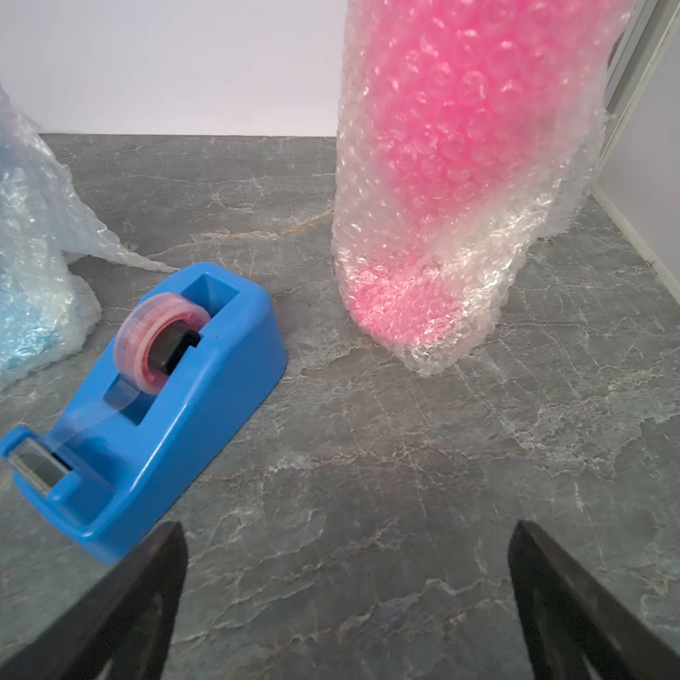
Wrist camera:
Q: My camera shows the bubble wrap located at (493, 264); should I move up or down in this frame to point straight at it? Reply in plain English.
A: Looks like up.
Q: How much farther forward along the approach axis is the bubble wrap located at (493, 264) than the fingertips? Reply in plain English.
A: Something like 4.2 inches.
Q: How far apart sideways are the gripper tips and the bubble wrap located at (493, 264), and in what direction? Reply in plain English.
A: That's 2.6 inches to the right.
